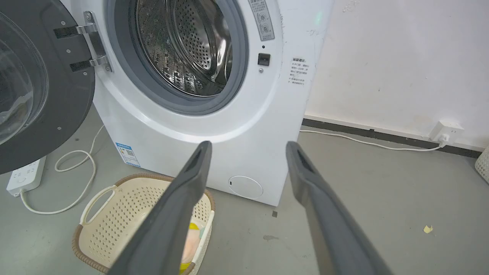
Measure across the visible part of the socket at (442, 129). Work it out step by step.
Real size ≈ 11.6 cm
Edges: (435, 125), (455, 139)
Size in pixels = sqrt((455 - 435)^2 + (139 - 125)^2) = 24 px
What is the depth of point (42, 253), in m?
0.53
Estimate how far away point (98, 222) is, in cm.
48.2
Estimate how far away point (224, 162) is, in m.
0.57
